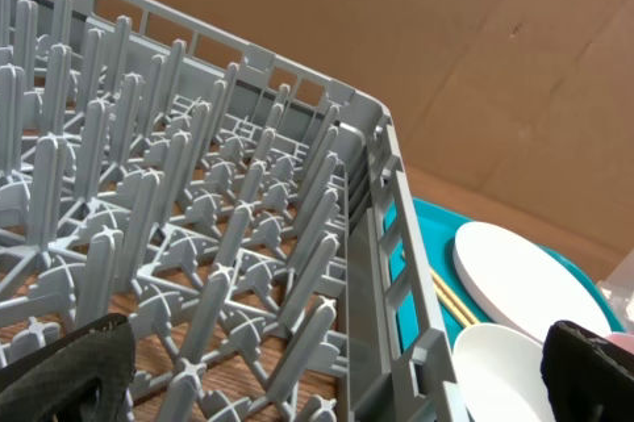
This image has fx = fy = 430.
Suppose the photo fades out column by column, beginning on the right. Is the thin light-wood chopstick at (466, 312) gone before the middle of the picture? yes
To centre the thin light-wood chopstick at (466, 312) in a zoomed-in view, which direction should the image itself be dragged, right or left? left
